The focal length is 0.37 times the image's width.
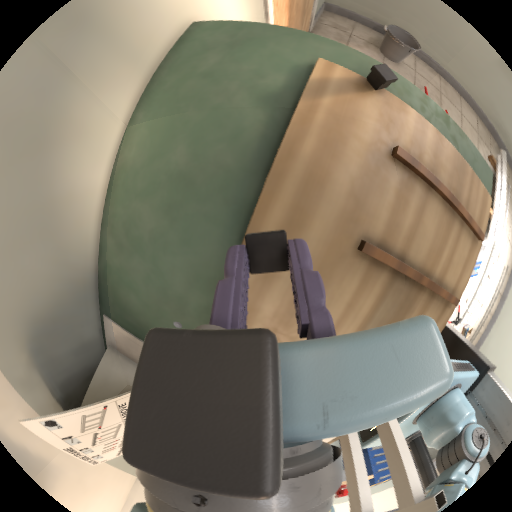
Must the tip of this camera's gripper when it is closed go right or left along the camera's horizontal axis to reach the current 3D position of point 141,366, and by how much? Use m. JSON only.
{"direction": "left", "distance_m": 0.020}

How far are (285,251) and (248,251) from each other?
22mm

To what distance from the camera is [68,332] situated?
0.631 ft

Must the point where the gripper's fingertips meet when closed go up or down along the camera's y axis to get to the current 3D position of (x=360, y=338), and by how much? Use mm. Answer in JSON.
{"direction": "down", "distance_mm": 27}

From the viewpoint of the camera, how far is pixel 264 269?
116 millimetres

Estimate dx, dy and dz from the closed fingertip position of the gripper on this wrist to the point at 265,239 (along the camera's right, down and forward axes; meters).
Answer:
(0.010, -0.008, -0.007)

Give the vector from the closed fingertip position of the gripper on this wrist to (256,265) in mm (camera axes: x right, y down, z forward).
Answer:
(5, 7, -3)

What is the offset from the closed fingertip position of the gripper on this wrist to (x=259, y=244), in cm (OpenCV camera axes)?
(0.7, -0.5, -0.6)

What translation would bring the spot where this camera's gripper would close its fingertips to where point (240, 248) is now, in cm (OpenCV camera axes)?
(-0.4, -0.3, -0.8)

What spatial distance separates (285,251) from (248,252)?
22 mm

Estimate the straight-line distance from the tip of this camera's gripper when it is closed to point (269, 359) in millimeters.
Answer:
90

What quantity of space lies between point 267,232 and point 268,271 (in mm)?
24

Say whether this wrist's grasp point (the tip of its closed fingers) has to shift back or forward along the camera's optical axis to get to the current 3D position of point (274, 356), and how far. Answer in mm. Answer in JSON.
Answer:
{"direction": "back", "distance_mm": 87}

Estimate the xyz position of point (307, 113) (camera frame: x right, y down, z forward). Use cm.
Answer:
(5.5, -15.2, 15.8)

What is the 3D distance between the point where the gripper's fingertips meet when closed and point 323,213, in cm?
10.8

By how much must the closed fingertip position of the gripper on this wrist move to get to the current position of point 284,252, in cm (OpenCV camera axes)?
(2.2, -0.1, -0.6)

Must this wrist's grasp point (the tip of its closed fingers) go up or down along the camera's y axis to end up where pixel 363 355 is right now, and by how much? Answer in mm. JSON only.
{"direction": "down", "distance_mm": 31}

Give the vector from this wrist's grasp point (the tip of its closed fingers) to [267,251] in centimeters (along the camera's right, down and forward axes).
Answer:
(1.1, -0.1, -0.6)

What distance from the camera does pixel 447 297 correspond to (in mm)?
178

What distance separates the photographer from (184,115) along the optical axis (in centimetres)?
17.9
